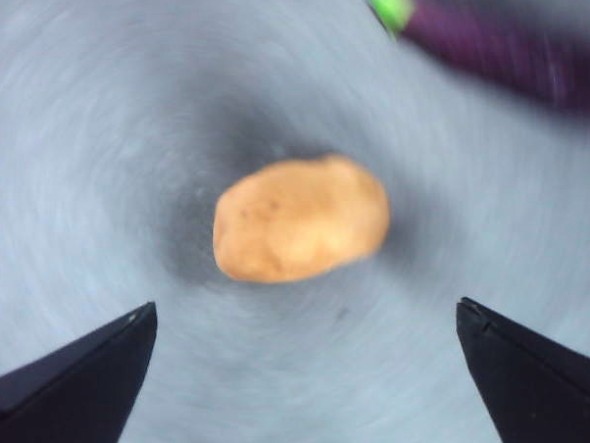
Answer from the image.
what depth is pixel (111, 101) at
Around 31.0 cm
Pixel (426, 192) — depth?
Around 25.9 cm
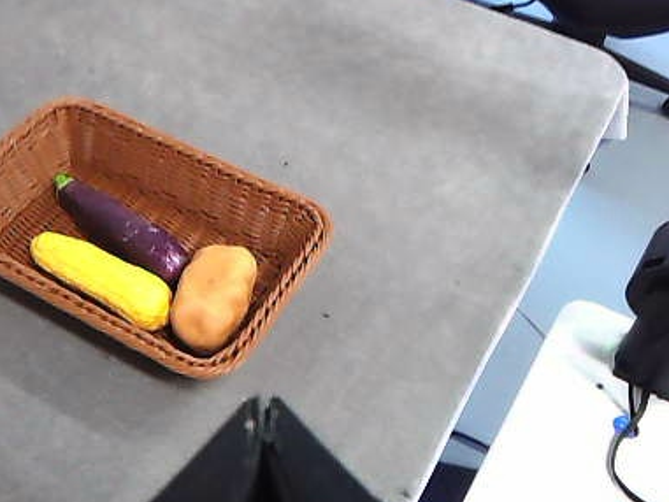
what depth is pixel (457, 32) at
Around 94.6 cm
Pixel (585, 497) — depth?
Around 58.7 cm
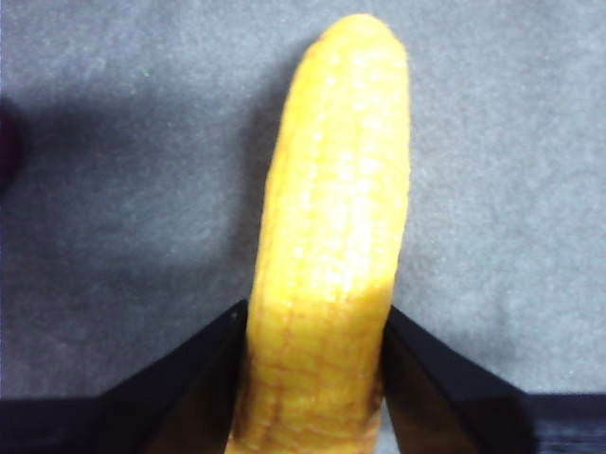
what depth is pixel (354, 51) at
Around 10.9 cm
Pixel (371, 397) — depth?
Around 10.9 cm
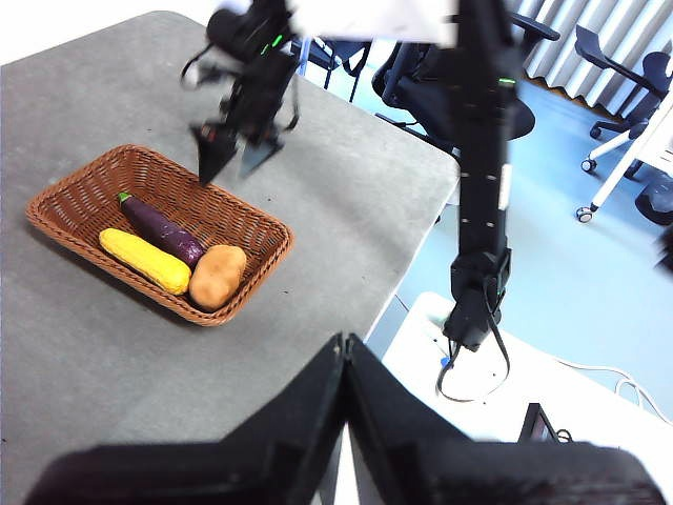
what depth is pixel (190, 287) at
Around 57.5 cm
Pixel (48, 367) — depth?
Around 52.1 cm
